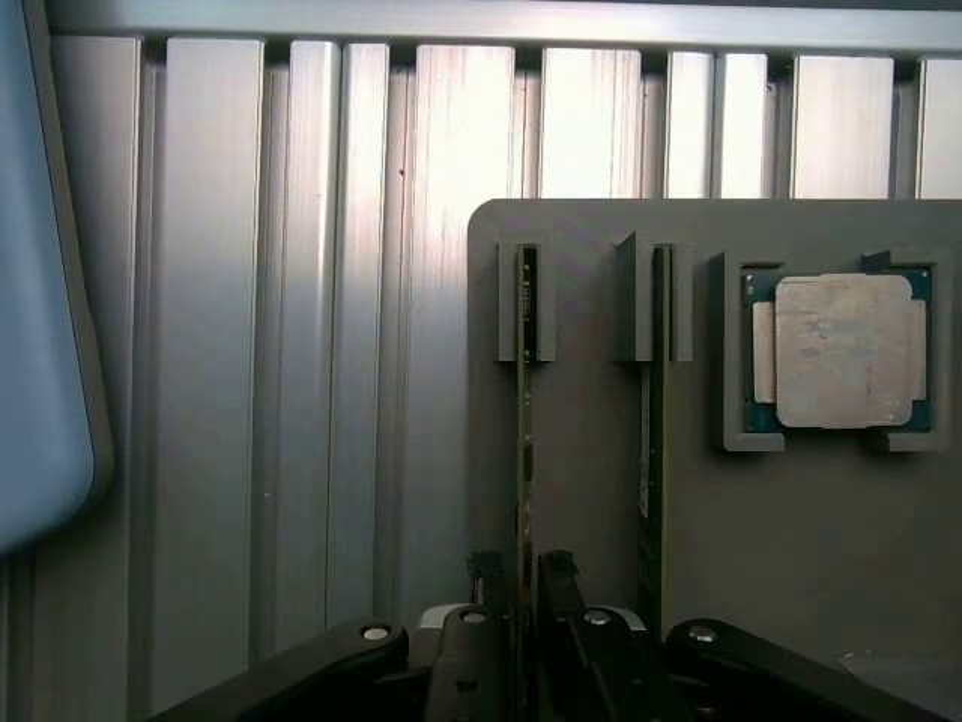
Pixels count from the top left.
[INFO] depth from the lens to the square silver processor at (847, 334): 16.4 cm
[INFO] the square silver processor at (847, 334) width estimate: 4.1 cm
